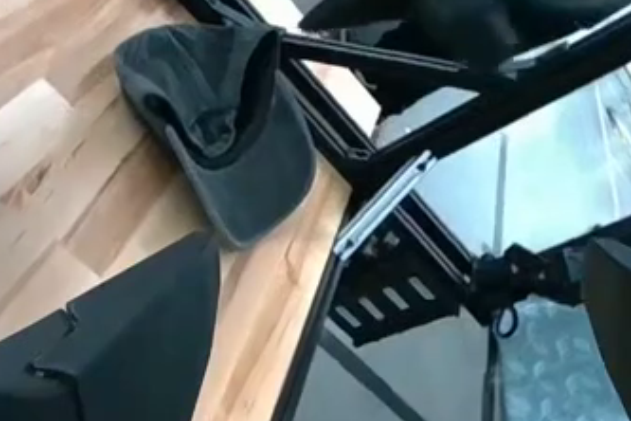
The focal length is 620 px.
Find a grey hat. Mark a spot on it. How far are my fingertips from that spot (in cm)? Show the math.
Where the fingertips would meet: pixel (423, 270), depth ~ 11.0 cm
Grey hat: pixel (220, 120), depth ~ 59.8 cm
Forward = object depth - fingertip depth = 59.8 - 11.0 = 48.8 cm
Right of the fingertips ~ -15.1 cm
Down from the fingertips ~ -6.0 cm
Total distance = sqrt(forward**2 + right**2 + down**2) = sqrt(48.8**2 + (-15.1)**2 + (-6.0)**2) = 51.4 cm
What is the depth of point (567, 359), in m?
2.416
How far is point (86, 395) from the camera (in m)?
0.061
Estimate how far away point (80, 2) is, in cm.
54.4
